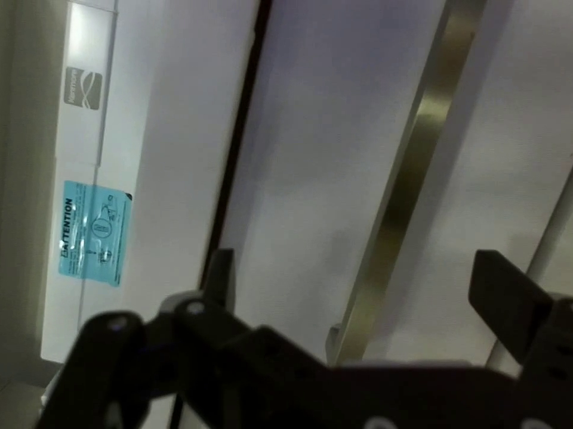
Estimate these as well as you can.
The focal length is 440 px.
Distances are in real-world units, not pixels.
The distance of the spot at (89, 310) from the spot at (74, 204) is about 10.7 centimetres.
The distance of the spot at (99, 199) from the spot at (87, 116) is about 7.2 centimetres.
The distance of the spot at (417, 378) from the spot at (284, 105) is about 13.8 centimetres.
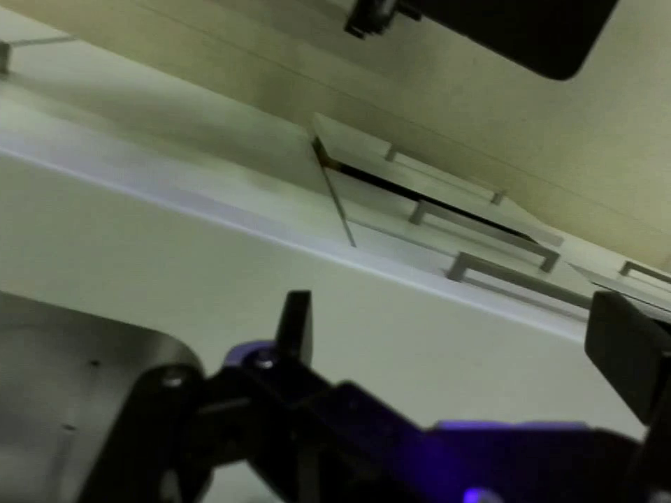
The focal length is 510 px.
The distance of the spot at (397, 334) from the spot at (414, 359) is about 3.2 centimetres.
The distance of the spot at (186, 89) from the spot at (341, 67) is about 36.8 centimetres.
The distance of the spot at (548, 345) from the spot at (353, 92) is about 92.6 centimetres.
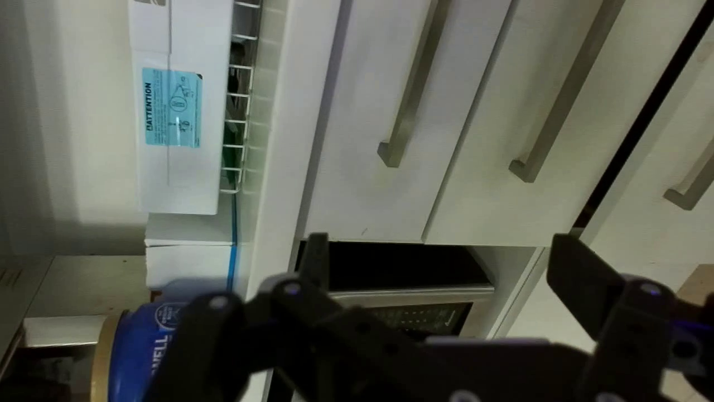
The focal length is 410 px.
The distance of the spot at (170, 71) from the spot at (447, 118) is about 31.0 centimetres.
The distance of the spot at (665, 162) from the spot at (211, 331) is about 60.7 centimetres.
The distance of the spot at (411, 117) from the spot at (72, 288) is about 79.3 centimetres.
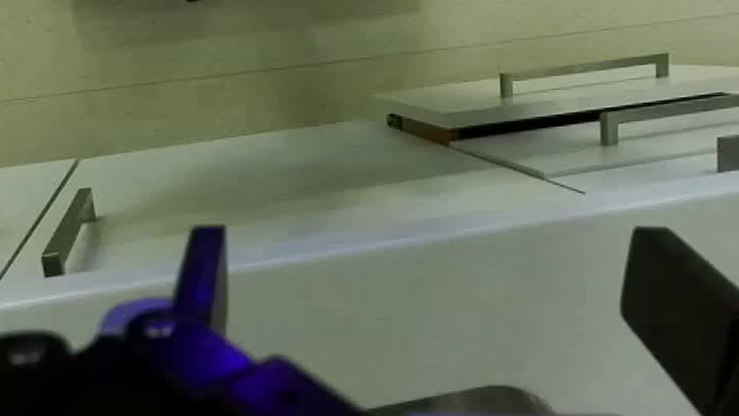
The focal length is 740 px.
The distance of the spot at (290, 102) from the spot at (407, 33) is about 25.2 centimetres.
The distance of the spot at (284, 223) from the spot at (599, 7) is about 105.9 centimetres.
The distance of the spot at (292, 114) from the spot at (316, 406) is about 126.7 centimetres.
